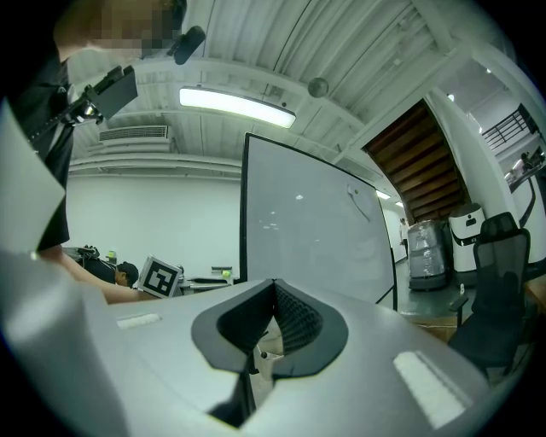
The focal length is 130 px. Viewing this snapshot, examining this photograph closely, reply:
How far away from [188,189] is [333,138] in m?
2.474

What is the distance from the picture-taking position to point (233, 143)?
181.1 centimetres

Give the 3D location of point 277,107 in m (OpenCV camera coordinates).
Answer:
(0.036, -1.078, 1.038)

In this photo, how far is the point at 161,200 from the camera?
1.680 m

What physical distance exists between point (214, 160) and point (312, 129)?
4.859 ft

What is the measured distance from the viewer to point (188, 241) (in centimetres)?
167.0

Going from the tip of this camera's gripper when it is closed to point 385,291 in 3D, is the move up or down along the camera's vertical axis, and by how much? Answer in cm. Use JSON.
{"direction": "down", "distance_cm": 47.3}

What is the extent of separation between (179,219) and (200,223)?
0.332 m

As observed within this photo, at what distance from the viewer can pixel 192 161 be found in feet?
5.400

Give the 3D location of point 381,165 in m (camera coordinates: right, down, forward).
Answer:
(1.857, -0.895, 1.751)

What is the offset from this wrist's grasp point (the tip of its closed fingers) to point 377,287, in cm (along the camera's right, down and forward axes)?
(66.4, 39.3, 52.1)

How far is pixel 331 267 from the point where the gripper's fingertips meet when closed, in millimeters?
488

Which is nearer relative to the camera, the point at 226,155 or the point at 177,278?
the point at 177,278

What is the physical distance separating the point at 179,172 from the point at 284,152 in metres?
2.136

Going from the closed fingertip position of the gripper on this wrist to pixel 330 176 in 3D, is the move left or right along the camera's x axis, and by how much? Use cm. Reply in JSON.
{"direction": "right", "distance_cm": 33.8}

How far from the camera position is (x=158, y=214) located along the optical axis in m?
1.606

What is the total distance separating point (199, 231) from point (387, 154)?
3.169m

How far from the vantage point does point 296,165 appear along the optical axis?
59.2 cm

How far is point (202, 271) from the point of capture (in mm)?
1601

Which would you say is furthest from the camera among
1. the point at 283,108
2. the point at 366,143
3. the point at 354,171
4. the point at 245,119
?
the point at 354,171

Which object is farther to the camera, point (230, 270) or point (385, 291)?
point (230, 270)

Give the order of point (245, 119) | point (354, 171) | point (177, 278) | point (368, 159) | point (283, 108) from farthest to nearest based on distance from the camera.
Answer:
point (354, 171), point (368, 159), point (245, 119), point (283, 108), point (177, 278)

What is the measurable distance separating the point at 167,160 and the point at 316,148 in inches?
93.22

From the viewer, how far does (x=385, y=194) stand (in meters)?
2.945

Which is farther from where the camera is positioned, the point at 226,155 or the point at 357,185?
the point at 226,155

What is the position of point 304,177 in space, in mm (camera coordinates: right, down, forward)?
(148, -190, 589)

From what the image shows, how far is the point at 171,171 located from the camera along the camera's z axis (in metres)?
1.803
